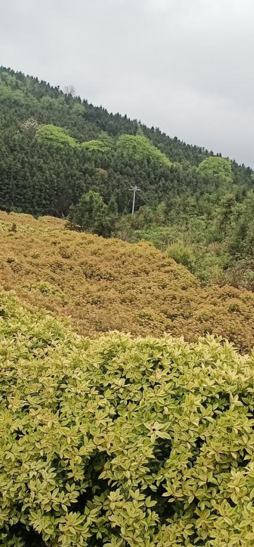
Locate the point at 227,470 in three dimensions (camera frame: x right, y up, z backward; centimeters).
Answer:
(42, -82, -210)

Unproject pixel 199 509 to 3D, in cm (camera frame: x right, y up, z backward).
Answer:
(29, -94, -197)

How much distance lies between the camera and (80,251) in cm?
1146

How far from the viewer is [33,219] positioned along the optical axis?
99.1 feet

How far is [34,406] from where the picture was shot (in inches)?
102

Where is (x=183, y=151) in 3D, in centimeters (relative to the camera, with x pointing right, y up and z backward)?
(689, 1486, -6715)

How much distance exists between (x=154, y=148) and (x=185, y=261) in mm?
53419

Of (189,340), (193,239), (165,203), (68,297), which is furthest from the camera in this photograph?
(165,203)

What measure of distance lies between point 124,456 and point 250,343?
4827 millimetres

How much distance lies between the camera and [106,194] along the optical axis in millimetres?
38459

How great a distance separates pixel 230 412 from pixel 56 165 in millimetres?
41536

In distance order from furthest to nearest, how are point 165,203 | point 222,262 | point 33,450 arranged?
point 165,203 → point 222,262 → point 33,450

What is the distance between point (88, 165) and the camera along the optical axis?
43612 mm

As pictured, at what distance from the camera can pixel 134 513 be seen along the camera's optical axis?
1978 mm

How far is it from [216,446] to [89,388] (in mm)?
729

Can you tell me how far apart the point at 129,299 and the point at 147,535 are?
21.4 ft

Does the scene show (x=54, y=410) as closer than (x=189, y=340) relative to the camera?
Yes

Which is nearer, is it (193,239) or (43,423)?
(43,423)

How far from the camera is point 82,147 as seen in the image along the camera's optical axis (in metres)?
59.3

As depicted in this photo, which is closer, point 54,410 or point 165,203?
point 54,410

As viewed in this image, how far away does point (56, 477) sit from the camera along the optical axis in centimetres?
229

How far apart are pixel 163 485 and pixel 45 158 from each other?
43.3 meters

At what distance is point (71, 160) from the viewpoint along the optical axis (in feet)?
144
